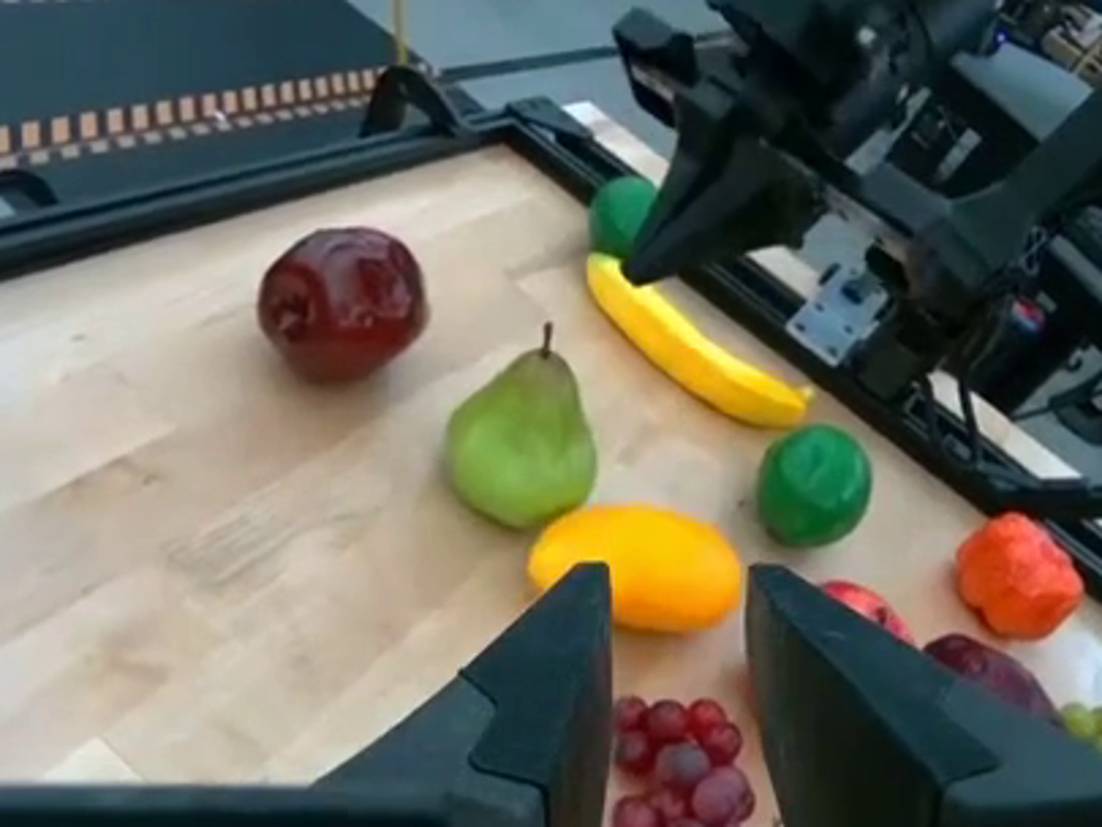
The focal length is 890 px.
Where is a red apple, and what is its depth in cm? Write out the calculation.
Pixel: (344, 308)
Edges: (282, 351), (407, 251)
Apparent size = √((407 − 282)² + (351 − 251)²) = 160 px
True size ≈ 7.8 cm
Depth = focal length × true size ÷ apparent size = 890 × 7.8 ÷ 160 = 43.4 cm
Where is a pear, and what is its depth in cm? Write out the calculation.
Pixel: (523, 461)
Edges: (491, 382), (552, 518)
Apparent size = √((552 − 491)² + (518 − 382)²) = 149 px
True size ≈ 7.2 cm
Depth = focal length × true size ÷ apparent size = 890 × 7.2 ÷ 149 = 43.0 cm
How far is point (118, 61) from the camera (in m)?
2.001
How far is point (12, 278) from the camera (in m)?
0.407
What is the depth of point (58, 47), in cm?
194.1
